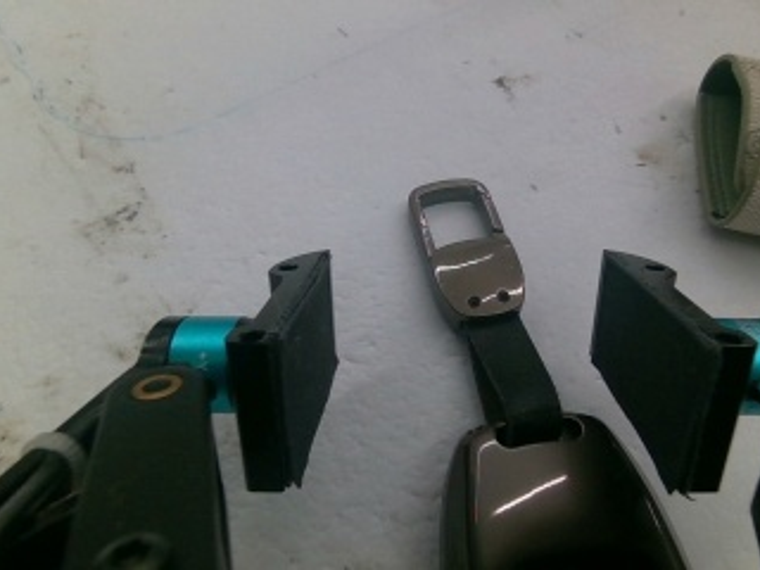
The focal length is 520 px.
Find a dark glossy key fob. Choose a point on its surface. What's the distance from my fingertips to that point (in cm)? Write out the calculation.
Where the fingertips would meet: at (464, 319), depth ≈ 11.4 cm
Dark glossy key fob: at (552, 504), depth ≈ 7.9 cm
Ahead = object depth - fingertip depth = 7.9 - 11.4 = -3.5 cm
Right of the fingertips ≈ 1.1 cm
Down from the fingertips ≈ 2.6 cm
Total distance = sqrt(ahead^2 + right^2 + down^2) = sqrt((-3.5)^2 + 1.1^2 + 2.6^2) = 4.5 cm
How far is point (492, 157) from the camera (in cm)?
14.9
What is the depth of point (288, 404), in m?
0.07
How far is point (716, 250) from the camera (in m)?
0.14
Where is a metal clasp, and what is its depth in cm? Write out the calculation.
Location: (473, 264)
Opposite edges: (431, 262), (504, 234)
Size in pixels = sqrt((504 - 431)^2 + (262 - 234)^2) = 78 px
Physical size ≈ 2.0 cm
Distance from the camera = focal length * physical size / size in pixels = 520 * 2.0 / 78 = 13.3 cm
